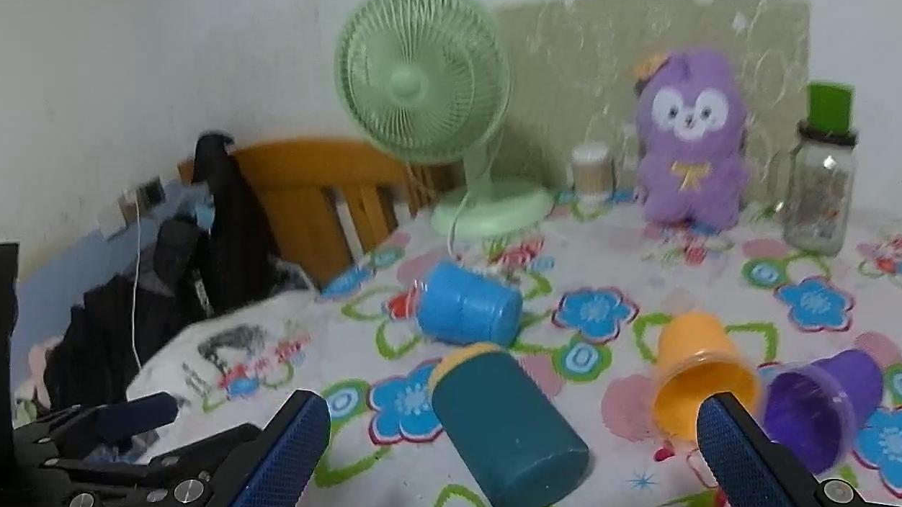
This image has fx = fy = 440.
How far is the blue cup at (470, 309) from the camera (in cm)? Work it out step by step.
True size ≈ 8.5 cm
Edges: (422, 294), (519, 326)
Size in pixels = √((519 − 422)² + (326 − 294)²) = 102 px
Depth = focal length × true size / size in pixels = 440 × 8.5 / 102 = 36.7 cm
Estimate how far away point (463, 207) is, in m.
0.589
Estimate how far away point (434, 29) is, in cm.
40.9
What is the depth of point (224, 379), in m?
0.381
